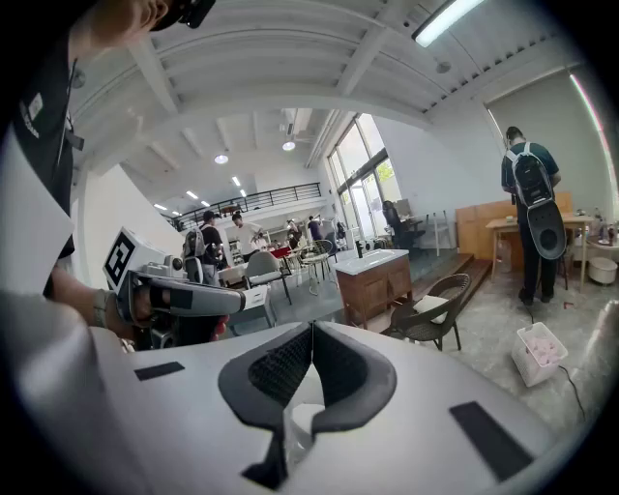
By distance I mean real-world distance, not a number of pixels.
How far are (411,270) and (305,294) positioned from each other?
1804mm

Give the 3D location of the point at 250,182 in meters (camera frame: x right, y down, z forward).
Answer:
(-2.908, -3.161, 6.091)

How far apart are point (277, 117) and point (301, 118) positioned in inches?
36.21

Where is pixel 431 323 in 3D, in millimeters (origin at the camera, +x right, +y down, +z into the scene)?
(814, 499, 779)

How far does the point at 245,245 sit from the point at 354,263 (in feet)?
8.77

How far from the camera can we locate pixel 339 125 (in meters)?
4.35

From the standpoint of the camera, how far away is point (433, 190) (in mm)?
2431

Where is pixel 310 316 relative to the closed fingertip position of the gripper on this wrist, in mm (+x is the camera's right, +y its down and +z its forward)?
(-16, 670, 1413)

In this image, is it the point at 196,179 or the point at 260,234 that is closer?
the point at 260,234

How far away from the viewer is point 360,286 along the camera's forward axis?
1.11 meters

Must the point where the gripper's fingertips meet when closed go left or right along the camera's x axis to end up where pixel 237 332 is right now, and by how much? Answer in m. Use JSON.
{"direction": "left", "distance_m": 0.636}

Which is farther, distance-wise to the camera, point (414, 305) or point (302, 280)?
point (302, 280)

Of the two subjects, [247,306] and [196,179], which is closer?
[247,306]

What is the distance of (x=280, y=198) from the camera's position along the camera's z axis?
6.63 m

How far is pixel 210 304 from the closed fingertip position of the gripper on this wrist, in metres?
0.10

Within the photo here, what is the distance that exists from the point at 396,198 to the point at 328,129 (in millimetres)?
3653

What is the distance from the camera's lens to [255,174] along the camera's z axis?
6.03 metres

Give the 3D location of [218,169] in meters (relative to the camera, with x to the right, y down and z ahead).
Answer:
(-4.245, -3.627, 5.388)

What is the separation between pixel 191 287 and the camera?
124 mm

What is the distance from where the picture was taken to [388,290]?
3.883ft

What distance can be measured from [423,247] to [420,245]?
9.3 cm

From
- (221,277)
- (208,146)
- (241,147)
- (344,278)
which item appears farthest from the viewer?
(241,147)

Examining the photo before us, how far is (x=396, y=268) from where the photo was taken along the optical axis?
1200mm

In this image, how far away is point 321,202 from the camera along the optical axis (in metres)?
7.04

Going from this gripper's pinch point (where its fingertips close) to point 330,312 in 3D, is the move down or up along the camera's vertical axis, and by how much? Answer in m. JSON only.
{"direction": "down", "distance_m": 0.619}

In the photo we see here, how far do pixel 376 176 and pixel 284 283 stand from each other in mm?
4435

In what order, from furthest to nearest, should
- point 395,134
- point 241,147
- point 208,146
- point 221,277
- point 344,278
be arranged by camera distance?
point 241,147 → point 208,146 → point 395,134 → point 221,277 → point 344,278
